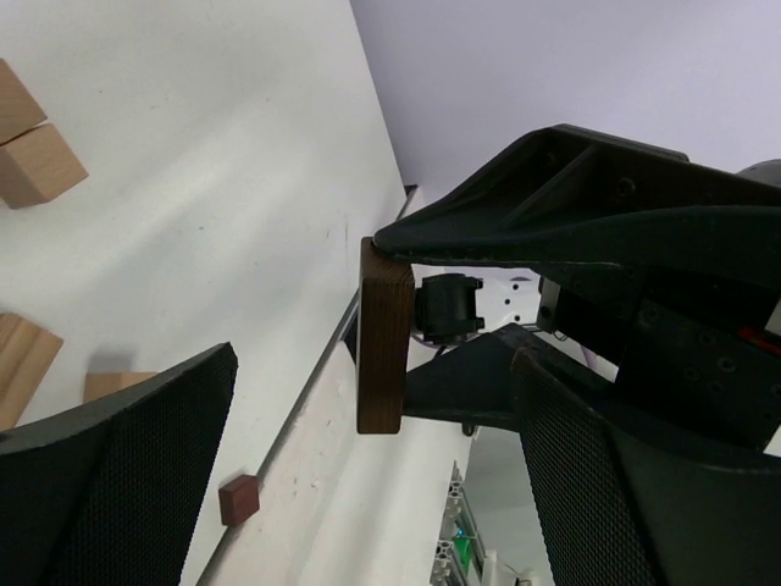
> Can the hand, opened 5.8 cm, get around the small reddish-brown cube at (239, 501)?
Yes.
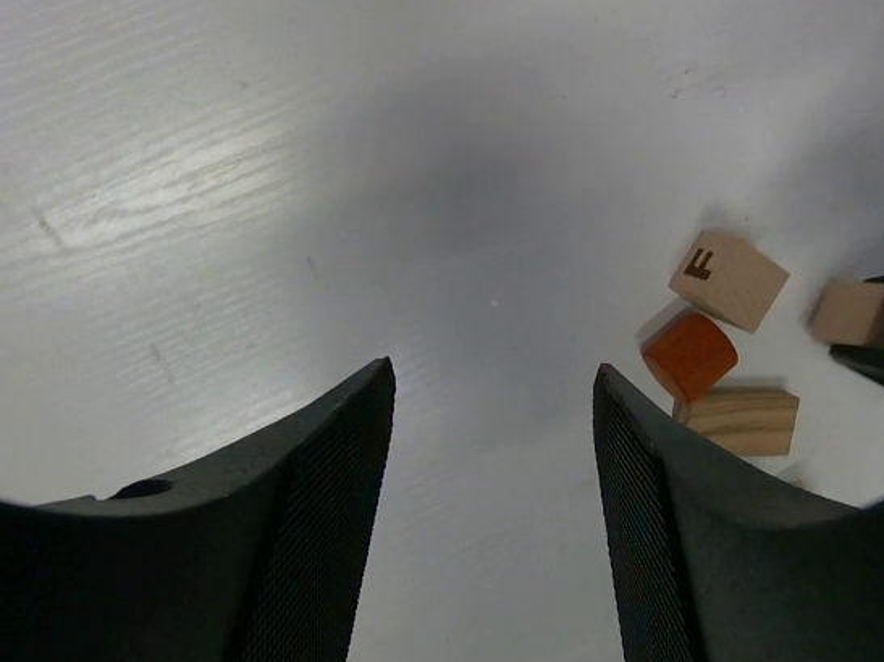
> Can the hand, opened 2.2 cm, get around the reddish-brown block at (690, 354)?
No.
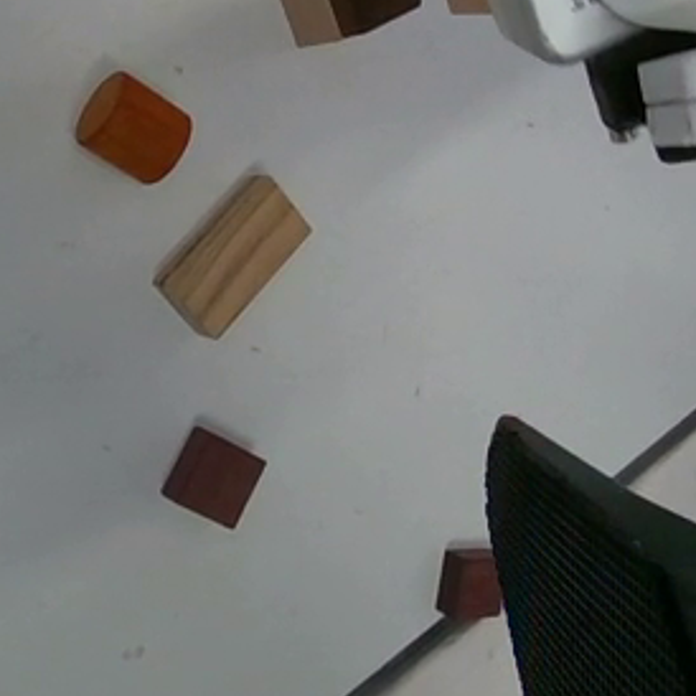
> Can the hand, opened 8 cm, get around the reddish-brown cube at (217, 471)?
Yes.
